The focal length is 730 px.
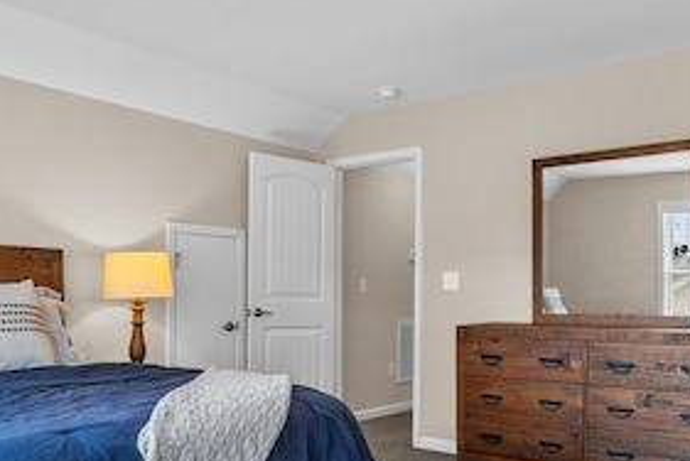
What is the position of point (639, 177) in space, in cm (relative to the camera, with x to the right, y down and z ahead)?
(162, -28, 393)

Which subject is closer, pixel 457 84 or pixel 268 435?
pixel 268 435

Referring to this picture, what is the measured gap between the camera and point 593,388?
354 centimetres

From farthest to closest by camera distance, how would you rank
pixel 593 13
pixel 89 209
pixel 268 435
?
1. pixel 89 209
2. pixel 593 13
3. pixel 268 435

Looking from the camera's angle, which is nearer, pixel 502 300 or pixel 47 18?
pixel 47 18

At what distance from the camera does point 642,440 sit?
11.0 feet

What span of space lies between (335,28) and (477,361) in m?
1.93

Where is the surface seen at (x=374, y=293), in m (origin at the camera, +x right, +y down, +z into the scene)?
(0.26, 0.53, 5.98)

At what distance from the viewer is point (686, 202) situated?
3.74m

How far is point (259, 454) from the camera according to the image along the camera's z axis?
203 centimetres

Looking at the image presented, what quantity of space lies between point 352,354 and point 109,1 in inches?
126

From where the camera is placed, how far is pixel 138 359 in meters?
4.00

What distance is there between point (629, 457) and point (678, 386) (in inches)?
17.0

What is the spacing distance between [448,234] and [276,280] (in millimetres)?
1198

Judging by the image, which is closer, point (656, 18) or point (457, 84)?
point (656, 18)

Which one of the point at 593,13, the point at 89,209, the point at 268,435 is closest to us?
the point at 268,435

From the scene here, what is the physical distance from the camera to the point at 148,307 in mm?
4331

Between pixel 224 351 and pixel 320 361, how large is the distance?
772 mm

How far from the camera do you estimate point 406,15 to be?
3.51 metres

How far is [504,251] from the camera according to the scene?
447 cm

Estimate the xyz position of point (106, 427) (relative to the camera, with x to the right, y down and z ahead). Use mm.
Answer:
(-586, 494, 1797)

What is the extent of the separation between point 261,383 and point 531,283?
252 cm

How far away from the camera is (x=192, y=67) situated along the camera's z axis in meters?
4.33
